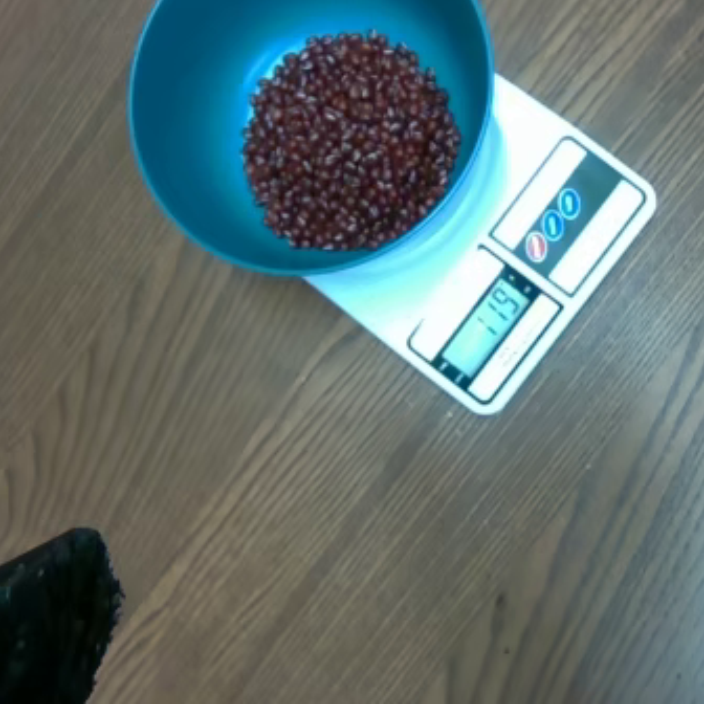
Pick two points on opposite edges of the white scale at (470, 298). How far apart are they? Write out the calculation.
Actual size ≈ 15.1 cm
Edge pixels: (399, 352), (575, 128)
Size in the image = √((575 - 399)² + (352 - 128)²) = 285 px
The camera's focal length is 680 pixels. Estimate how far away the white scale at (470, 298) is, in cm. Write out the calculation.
Depth = focal length × actual size / size in the image = 680 × 15.1 / 285 = 36.0 cm
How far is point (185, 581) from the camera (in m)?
0.396
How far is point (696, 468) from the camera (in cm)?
35.9
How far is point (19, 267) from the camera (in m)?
0.427
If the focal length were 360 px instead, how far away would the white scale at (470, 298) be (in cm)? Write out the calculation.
Depth = focal length × actual size / size in the image = 360 × 15.1 / 285 = 19.1 cm
